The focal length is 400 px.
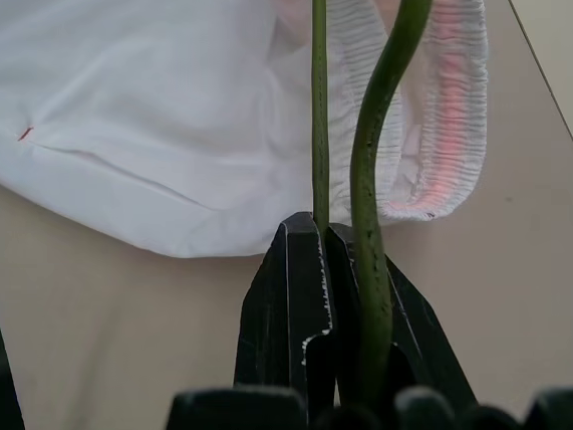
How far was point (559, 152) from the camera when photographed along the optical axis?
294 mm

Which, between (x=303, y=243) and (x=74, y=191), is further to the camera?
(x=74, y=191)

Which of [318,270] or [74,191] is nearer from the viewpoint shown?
[318,270]

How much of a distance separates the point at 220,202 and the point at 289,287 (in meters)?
0.16

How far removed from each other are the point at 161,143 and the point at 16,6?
4.24 inches

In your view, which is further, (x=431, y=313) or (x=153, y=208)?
(x=153, y=208)

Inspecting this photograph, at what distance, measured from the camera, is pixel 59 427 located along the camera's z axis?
0.618ft

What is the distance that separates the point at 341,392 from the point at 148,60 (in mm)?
220

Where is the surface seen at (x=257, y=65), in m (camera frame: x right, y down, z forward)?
(-0.018, -0.092, 0.240)

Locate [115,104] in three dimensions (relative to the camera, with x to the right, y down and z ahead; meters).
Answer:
(-0.094, -0.061, 0.217)

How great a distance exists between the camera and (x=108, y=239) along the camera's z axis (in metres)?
0.20

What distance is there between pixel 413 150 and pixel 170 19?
0.549ft

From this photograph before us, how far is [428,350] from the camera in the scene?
0.06 m

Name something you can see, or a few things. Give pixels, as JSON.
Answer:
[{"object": "wire", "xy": [319, 115]}]

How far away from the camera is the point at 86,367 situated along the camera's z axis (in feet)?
0.64

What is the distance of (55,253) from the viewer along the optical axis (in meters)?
0.20

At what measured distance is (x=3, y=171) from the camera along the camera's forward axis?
0.20 m

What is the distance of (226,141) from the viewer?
0.745 feet
